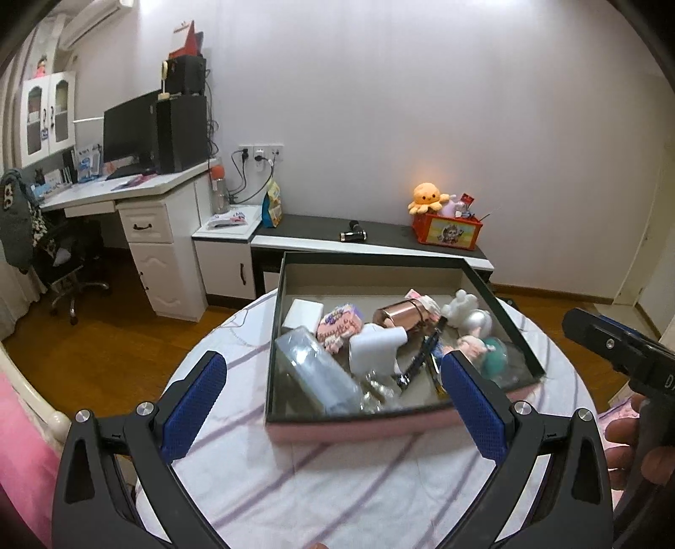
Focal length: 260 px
### depth from camera for the striped cloth near (304, 486)
No need to be exact. Tell me briefly.
Depth: 162 mm.

### What's the camera's distance to the white desk near (127, 190)? No need to be exact. Tell me briefly.
About 794 mm from the camera.

### From where this photo was taken, how far away is the white holder near (376, 344)? No need to be exact. Tell me briefly.
It's roughly 240 mm from the lens.

### the depth at the red toy crate near (449, 230)? No need to be exact. Tell me briefly.
1180 mm or so.

### what depth is the low dark-topped cabinet near (380, 237) at
No need to be exact. Tell me briefly.
About 1243 mm from the camera.

### Which one is deeper in the image, the orange plush near (426, 197) or the pink block toy near (340, 325)? Tell me briefly.
That would be the orange plush.

### Is the shallow box near (359, 429) located more distant from the camera compared to the rose-gold can near (399, 318)? Return a boolean.
false

### Of pixel (112, 249) and pixel (153, 104), which one is farther from the camera? Tell me briefly.
That's pixel (112, 249).

